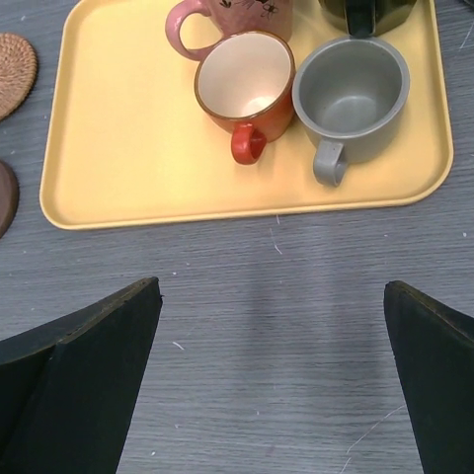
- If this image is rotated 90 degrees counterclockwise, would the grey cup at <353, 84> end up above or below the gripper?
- Above.
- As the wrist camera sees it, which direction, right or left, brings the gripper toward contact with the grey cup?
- Right.
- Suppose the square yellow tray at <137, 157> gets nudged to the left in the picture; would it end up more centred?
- No.
